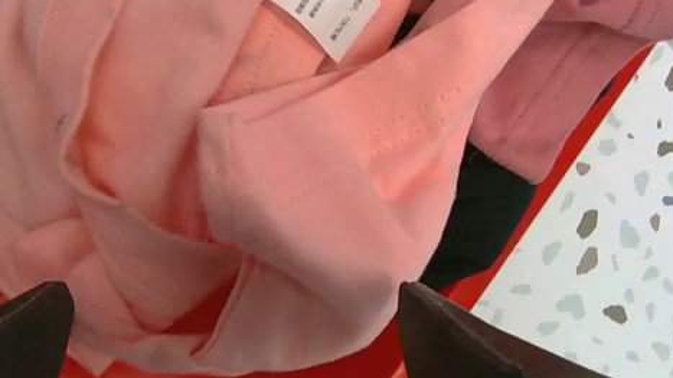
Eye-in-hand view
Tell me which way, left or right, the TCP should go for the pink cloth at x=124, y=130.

left

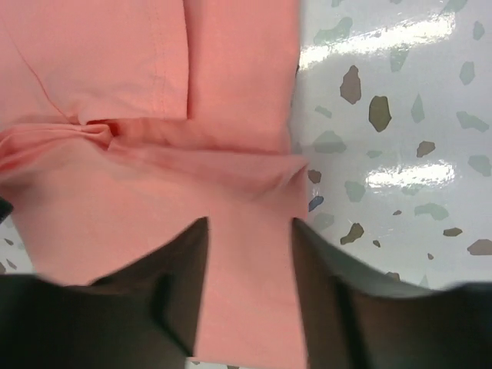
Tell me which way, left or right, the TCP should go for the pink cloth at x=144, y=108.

left

